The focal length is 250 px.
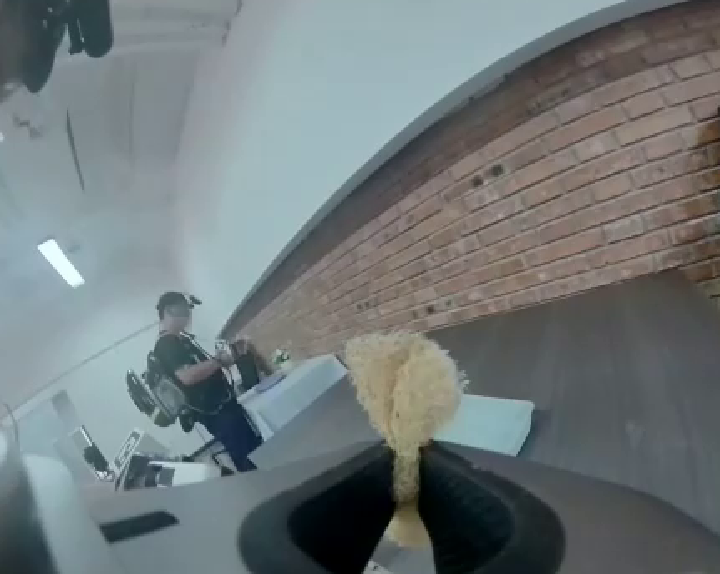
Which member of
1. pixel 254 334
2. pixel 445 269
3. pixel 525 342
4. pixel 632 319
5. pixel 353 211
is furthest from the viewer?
pixel 254 334

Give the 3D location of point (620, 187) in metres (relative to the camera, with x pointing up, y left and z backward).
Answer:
(0.290, -0.660, -0.435)

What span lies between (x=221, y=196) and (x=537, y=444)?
2.054m

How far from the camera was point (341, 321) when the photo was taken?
57.02 inches

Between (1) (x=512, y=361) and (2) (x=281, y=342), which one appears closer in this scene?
(1) (x=512, y=361)

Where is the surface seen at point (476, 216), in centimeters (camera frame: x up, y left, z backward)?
(23.9, -37.0, -75.3)

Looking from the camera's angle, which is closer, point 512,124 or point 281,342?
point 512,124

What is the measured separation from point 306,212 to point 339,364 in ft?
3.125

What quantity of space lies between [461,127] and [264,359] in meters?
2.757

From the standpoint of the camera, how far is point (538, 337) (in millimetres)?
509

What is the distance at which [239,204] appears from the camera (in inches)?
60.07

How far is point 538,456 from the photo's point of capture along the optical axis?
9.37 inches

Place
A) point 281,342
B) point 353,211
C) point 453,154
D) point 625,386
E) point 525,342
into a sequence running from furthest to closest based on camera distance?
point 281,342
point 353,211
point 453,154
point 525,342
point 625,386

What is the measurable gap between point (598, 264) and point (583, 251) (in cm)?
6.0

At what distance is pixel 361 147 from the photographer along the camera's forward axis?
81.0cm

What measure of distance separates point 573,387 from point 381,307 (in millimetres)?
922

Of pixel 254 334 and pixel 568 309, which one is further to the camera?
pixel 254 334

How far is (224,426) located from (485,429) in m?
1.607

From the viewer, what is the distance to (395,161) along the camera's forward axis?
2.907ft

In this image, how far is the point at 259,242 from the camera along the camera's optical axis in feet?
4.928

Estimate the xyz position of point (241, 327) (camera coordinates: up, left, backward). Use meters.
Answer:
(-0.453, 1.399, -2.876)

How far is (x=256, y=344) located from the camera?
2.702 m

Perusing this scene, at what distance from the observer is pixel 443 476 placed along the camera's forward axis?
71 mm
